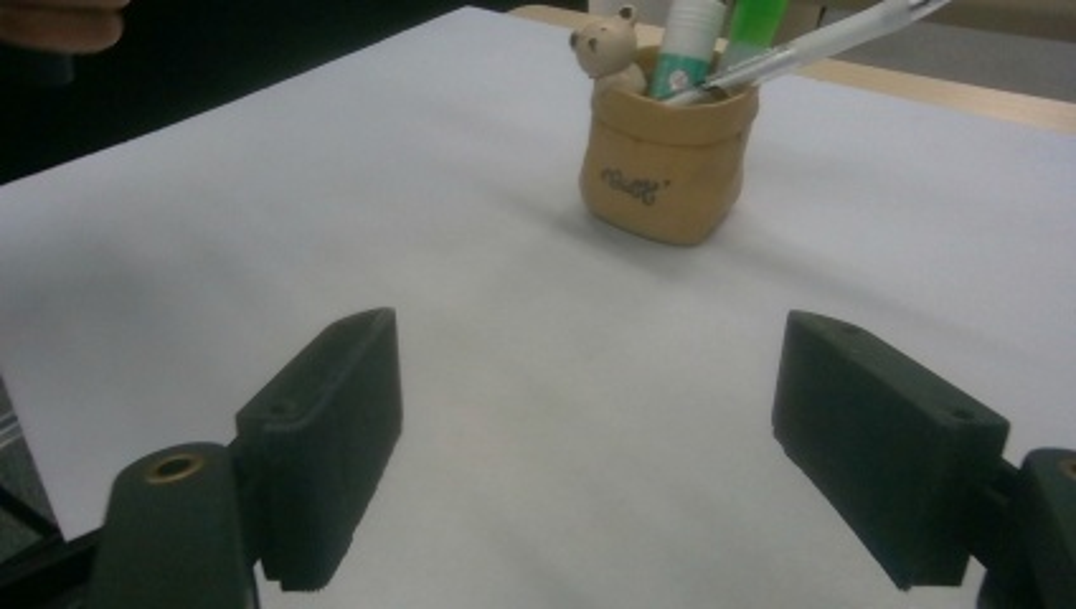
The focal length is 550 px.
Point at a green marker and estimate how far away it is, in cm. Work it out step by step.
Position in the image: (760, 26)
Edges: (731, 29), (770, 40)
Span in the image = √((770 − 731)² + (40 − 29)²) = 41 px
Actual span ≈ 1.7 cm
Distance from the camera = focal length × actual span ÷ span in the image = 550 × 1.7 ÷ 41 = 22.8 cm
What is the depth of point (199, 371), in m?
0.253
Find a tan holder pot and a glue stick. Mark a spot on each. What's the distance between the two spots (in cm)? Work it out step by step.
Tan holder pot: at (663, 161), depth ≈ 25.4 cm
Glue stick: at (681, 74), depth ≈ 26.0 cm
Offset across the image ≈ 4.4 cm
Depth offset = 26.0 − 25.4 = 0.6 cm
Total distance = √(offset across the image² + depth offset²) = √(4.4² + 0.6²) = 4.4 cm
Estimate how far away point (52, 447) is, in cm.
23.0
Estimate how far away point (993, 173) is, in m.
0.308
